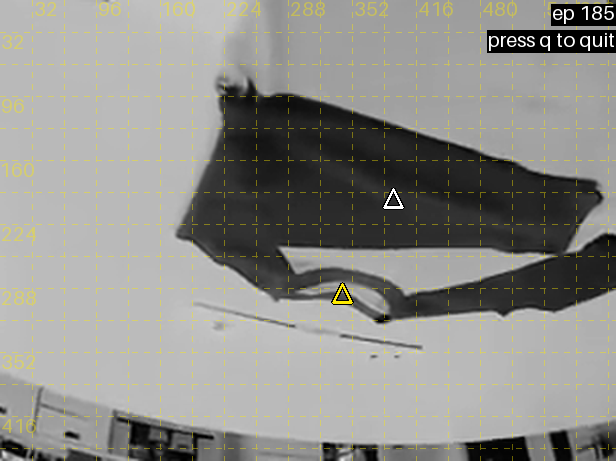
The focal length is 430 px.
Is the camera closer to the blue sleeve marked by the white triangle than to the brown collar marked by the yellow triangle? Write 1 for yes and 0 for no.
1
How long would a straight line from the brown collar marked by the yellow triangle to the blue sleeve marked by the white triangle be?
14.0 centimetres
